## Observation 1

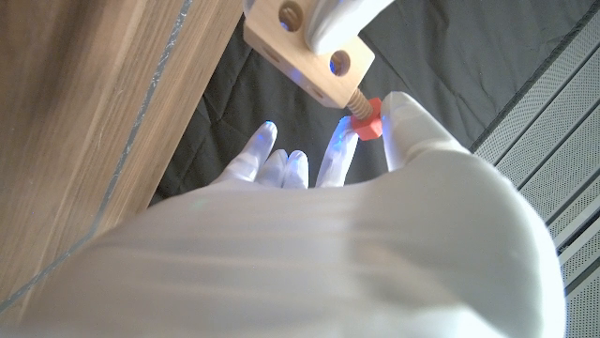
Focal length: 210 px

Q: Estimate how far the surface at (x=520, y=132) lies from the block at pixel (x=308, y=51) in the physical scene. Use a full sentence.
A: The straight-line distance between the block at pixel (x=308, y=51) and the surface at (x=520, y=132) is 1011 mm.
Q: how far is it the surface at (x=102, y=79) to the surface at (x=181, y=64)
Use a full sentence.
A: The estimated distance from the surface at (x=181, y=64) to the surface at (x=102, y=79) is 152 mm.
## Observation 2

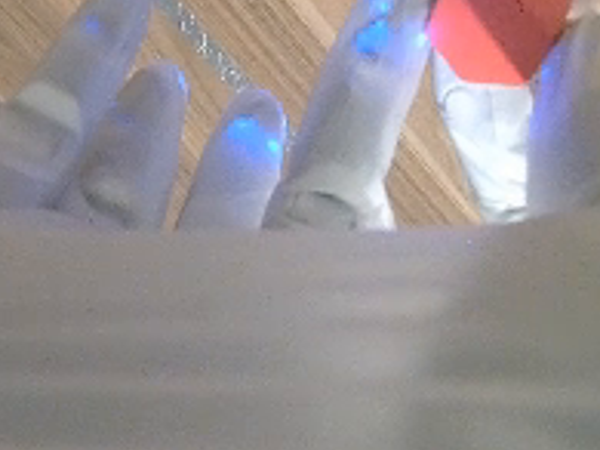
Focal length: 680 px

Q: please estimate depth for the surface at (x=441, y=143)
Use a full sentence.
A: As far as I can tell, the surface at (x=441, y=143) is 400 mm from the camera.
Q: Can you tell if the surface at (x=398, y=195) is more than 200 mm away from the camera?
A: Yes.
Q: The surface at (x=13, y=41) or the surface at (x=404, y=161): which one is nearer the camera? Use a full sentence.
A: Between the surface at (x=13, y=41) and the surface at (x=404, y=161), the one closer to the camera is the surface at (x=404, y=161).
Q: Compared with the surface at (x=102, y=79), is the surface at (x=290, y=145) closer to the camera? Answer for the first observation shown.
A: No.
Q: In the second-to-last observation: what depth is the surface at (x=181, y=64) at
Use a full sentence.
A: Measured from the camera, the surface at (x=181, y=64) is 323 mm away.
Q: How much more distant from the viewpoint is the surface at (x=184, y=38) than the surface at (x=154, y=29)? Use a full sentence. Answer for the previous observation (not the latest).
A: Behind the surface at (x=154, y=29), at a greater camera distance, sits the surface at (x=184, y=38), by 68 mm.
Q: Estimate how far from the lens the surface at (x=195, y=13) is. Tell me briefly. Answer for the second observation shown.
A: The surface at (x=195, y=13) is at a depth of 399 mm.
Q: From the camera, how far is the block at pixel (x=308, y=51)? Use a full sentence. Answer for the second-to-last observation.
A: Along the camera's viewing axis, the block at pixel (x=308, y=51) is 97 mm out.
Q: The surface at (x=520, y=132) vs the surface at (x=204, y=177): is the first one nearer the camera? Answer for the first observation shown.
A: No.
